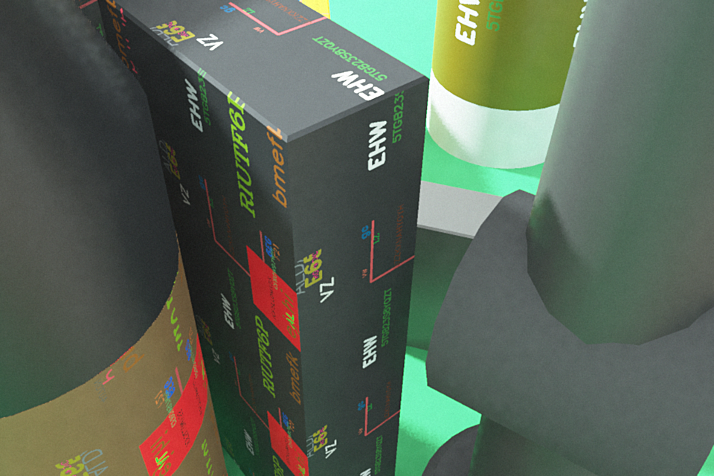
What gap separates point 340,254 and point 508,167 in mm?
285

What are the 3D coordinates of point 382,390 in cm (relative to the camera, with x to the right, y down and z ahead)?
(0.8, 4.6, 22.0)

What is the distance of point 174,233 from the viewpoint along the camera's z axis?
0.522 ft

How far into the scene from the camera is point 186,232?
0.689 ft

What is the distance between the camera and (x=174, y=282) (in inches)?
6.19

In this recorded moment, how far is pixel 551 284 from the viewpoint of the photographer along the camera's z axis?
6.16 inches

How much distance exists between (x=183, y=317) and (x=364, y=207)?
48 mm

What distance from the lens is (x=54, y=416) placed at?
13.8cm

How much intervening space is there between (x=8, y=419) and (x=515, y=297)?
10.4cm

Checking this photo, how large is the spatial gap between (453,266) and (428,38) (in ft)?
0.996

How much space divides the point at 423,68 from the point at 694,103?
409 mm

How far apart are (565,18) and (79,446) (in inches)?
12.49

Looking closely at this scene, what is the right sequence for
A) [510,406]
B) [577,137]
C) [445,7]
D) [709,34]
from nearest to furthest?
[709,34], [577,137], [510,406], [445,7]

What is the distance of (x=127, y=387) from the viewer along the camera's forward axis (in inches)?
5.83

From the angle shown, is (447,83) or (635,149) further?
(447,83)

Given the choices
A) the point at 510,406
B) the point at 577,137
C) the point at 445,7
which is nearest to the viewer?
the point at 577,137

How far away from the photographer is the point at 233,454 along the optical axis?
11.32 inches

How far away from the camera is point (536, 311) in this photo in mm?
160

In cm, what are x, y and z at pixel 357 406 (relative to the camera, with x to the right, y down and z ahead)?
(0.0, 4.9, 21.5)

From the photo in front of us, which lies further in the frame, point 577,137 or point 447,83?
point 447,83

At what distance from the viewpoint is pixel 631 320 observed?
5.88 inches

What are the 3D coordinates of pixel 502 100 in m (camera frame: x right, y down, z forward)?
(0.080, -0.075, 0.404)
